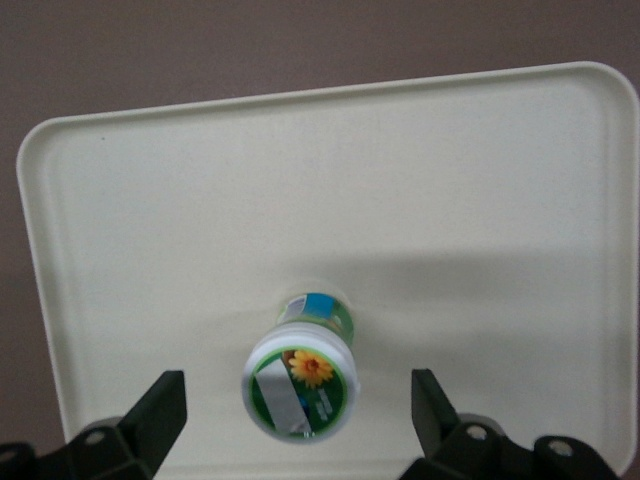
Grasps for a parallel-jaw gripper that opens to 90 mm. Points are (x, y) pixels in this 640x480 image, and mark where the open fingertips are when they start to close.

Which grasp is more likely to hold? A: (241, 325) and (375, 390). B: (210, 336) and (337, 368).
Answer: A

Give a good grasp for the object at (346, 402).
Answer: [[238, 343], [375, 383]]

